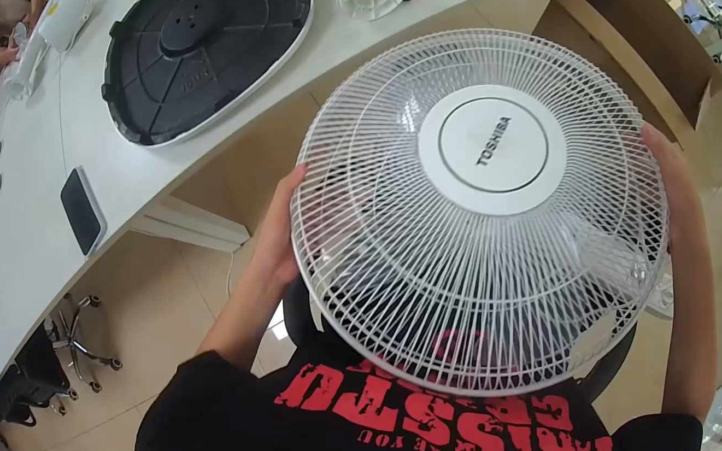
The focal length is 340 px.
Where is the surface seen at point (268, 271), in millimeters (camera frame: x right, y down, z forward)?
(-102, 52, 359)

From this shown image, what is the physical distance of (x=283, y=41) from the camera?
15.19 inches

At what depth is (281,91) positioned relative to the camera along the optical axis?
16.26 inches

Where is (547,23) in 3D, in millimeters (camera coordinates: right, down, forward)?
(593, -639, 803)

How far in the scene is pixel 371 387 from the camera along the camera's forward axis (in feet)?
0.815

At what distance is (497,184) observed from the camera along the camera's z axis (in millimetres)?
258

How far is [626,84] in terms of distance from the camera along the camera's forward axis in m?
0.674

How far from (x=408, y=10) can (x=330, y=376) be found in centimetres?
45.9

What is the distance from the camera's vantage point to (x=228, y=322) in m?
0.359

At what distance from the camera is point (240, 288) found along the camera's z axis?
1.170 feet

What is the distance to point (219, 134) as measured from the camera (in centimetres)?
41.2

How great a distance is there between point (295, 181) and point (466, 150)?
6.86 inches

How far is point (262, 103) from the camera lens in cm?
41.3

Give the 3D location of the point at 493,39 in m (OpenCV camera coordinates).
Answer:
(0.154, -0.217, 0.328)
